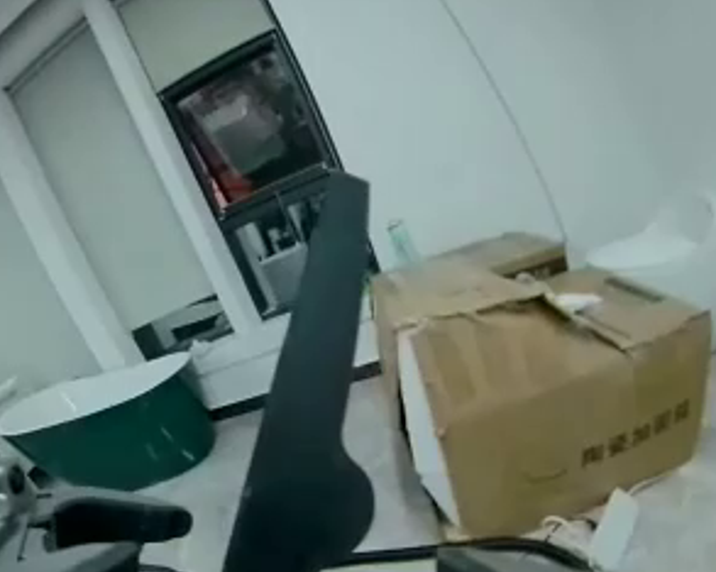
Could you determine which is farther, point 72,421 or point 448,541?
point 72,421

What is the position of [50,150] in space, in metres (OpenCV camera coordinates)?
(-1.779, -0.919, 1.749)

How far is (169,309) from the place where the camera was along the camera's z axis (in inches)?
78.85

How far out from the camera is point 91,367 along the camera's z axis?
201.3cm

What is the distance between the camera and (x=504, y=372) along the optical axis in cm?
74.4

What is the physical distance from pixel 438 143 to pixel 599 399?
1308 mm

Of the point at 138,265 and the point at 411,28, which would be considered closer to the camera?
the point at 411,28

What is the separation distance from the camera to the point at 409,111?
167.5cm

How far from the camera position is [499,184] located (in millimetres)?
1748

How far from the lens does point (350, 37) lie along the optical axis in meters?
1.597

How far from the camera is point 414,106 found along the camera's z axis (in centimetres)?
167.1

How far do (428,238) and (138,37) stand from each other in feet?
6.157

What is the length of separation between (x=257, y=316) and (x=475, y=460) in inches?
59.59

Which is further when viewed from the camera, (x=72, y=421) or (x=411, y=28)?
(x=411, y=28)

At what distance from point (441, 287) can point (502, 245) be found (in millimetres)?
803

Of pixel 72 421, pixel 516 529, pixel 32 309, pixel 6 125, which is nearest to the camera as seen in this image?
pixel 516 529

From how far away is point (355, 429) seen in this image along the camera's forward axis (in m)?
1.574

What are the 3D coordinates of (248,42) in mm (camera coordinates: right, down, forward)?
(-505, -1268, 1735)

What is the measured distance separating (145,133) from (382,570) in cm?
210.1

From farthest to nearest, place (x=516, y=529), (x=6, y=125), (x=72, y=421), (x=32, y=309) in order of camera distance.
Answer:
(x=32, y=309)
(x=6, y=125)
(x=72, y=421)
(x=516, y=529)

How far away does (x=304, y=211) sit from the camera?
202.0 centimetres

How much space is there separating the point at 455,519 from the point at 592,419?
430 millimetres

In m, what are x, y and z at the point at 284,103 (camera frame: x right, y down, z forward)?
(-0.356, -0.977, 1.900)
